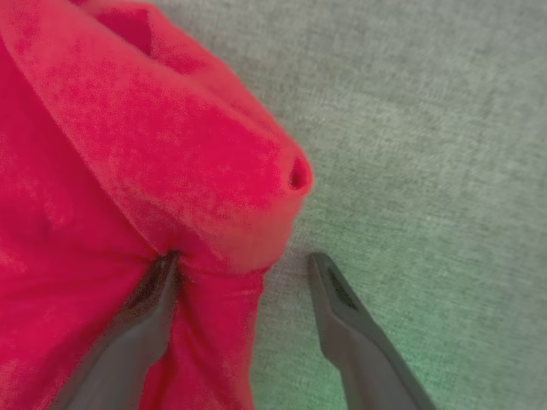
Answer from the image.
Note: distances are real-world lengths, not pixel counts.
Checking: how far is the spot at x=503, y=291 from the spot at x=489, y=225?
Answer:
1.9 cm
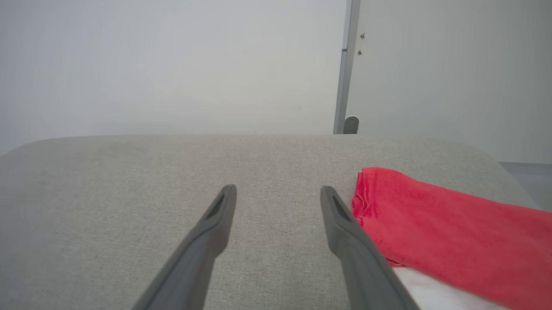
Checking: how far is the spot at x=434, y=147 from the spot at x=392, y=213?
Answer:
22.7 cm
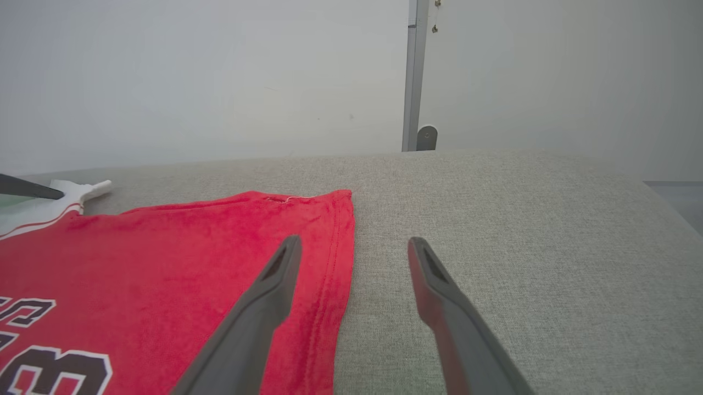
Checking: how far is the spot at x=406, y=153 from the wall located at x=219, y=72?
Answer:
37.6 cm
